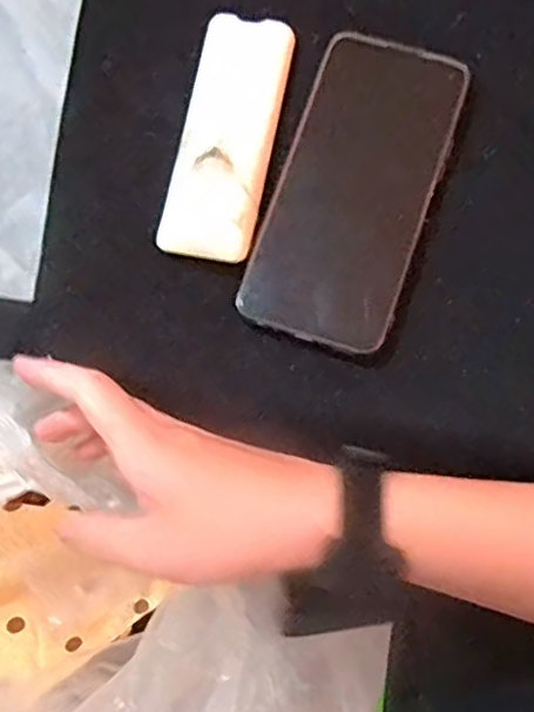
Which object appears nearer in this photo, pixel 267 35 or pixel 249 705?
pixel 267 35

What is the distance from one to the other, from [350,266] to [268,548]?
5.96 inches

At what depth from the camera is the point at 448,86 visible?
380 mm

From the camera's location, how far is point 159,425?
1.049 feet

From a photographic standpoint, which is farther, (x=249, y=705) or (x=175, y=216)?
(x=249, y=705)

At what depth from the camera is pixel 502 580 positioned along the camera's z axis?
0.981 ft

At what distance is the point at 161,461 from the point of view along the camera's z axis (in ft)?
1.004

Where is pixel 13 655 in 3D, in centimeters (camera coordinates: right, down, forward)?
(-27.9, 32.9, 75.3)

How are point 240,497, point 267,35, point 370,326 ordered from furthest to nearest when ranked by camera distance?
1. point 267,35
2. point 370,326
3. point 240,497

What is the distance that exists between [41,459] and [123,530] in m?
0.103

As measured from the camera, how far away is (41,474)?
1.246ft

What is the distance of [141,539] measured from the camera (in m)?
0.295

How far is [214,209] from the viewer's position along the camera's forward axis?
0.364 meters

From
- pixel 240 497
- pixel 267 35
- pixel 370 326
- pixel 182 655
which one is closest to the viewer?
pixel 240 497

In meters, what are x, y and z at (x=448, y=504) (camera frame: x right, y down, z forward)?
(0.079, 0.065, 0.296)

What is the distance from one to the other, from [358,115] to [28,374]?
21.0 centimetres

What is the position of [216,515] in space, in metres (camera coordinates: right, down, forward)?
(-0.021, 0.068, 0.293)

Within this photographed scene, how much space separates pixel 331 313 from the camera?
35.5 centimetres

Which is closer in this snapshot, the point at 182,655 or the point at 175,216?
the point at 175,216

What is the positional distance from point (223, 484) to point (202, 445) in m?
0.024

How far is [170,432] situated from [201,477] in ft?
0.090

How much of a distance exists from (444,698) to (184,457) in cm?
28.6

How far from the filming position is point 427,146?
37.1 centimetres
